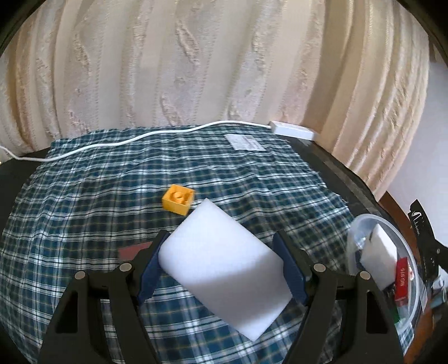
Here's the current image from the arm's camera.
> Please tell me the depth of the white power strip at <294, 130> as seen from the camera. Use centimetres. A rough figure will do. Use a full sentence.
The photo places the white power strip at <294, 130> at a depth of 48 cm.
> how wide would u say the yellow toy brick at <178, 198> is
Use centimetres. A rough figure will do. Use a full sentence.
To grasp the yellow toy brick at <178, 198>, the gripper must open about 4 cm.
> How far into the scene is the cream curtain at <224, 70>, counting from the camera? Use centimetres. A rough figure will do. Use a full sentence.
The cream curtain at <224, 70> appears at a camera distance of 33 cm.
> Is the white label at <245, 142> nearer the camera than the white foam block at <224, 266>, or is it the reverse? Use a full sentence.
Between the white label at <245, 142> and the white foam block at <224, 266>, the one that comes first in depth is the white foam block.
> Please report the distance between the lens and the plaid cloth at <112, 196>. Use centimetres. A rough figure will do. Use a full sentence.
The plaid cloth at <112, 196> sits 21 cm from the camera.
